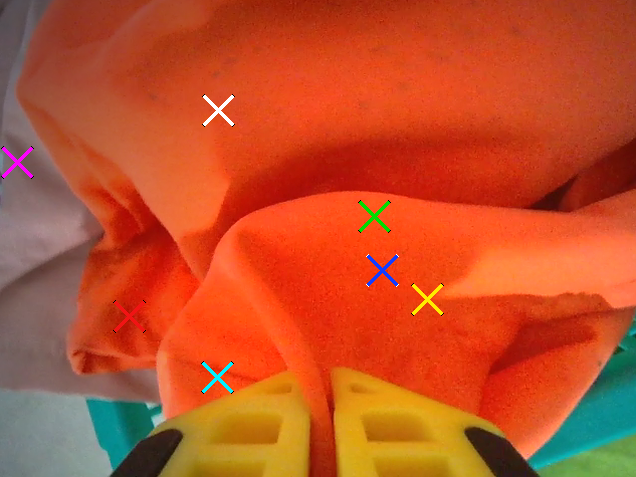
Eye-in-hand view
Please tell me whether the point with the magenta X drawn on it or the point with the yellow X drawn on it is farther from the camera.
the point with the magenta X drawn on it
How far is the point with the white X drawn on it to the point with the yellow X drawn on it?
77 mm
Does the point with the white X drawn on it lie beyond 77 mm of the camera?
yes
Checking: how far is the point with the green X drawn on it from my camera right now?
104 mm
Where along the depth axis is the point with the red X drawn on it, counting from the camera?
156 mm
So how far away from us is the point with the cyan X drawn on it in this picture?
107 mm
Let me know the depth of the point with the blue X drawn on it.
106 mm
